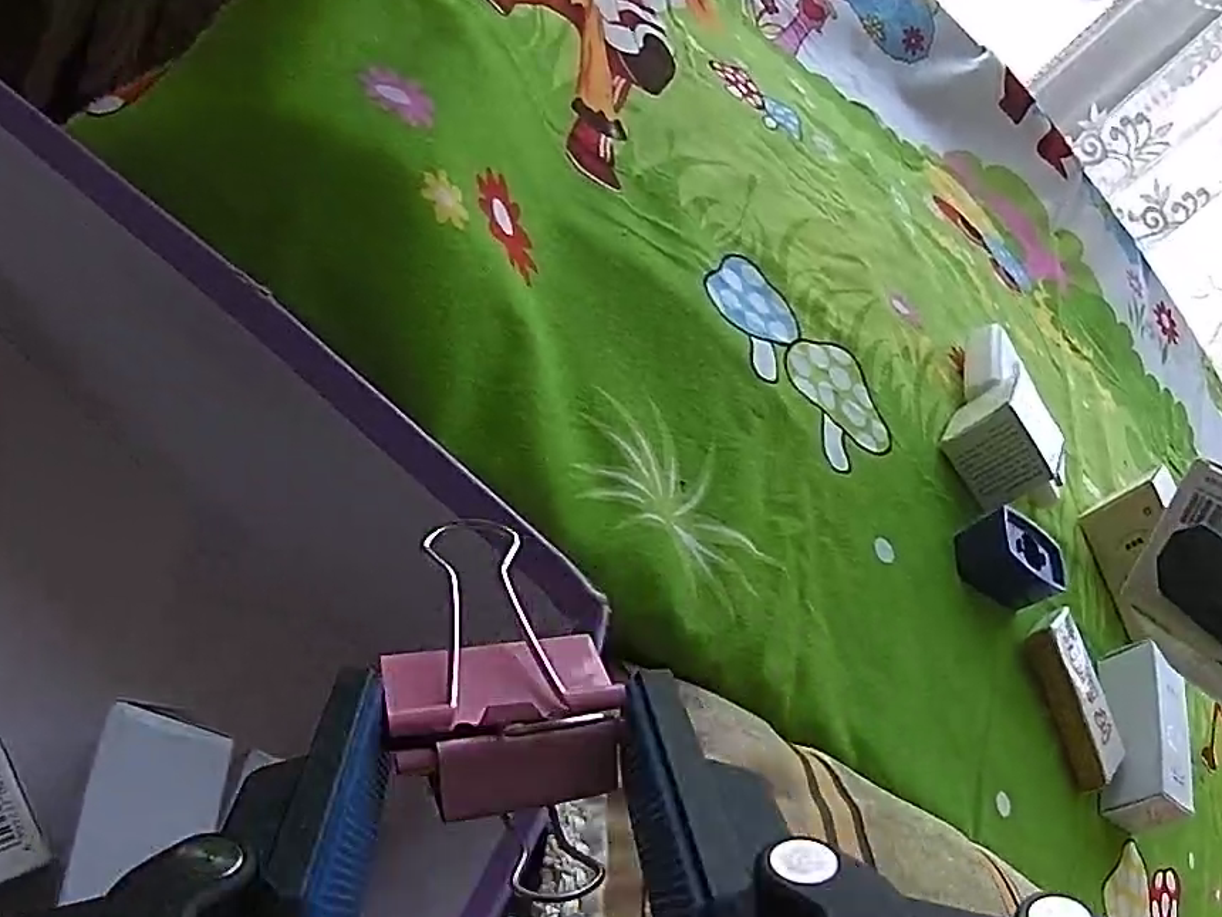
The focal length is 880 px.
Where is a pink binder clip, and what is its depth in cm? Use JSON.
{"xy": [510, 727], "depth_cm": 11.2}
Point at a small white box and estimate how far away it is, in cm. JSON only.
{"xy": [1150, 792], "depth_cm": 28.4}
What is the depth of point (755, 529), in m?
0.266
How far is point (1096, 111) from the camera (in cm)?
61.3
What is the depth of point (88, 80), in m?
0.653
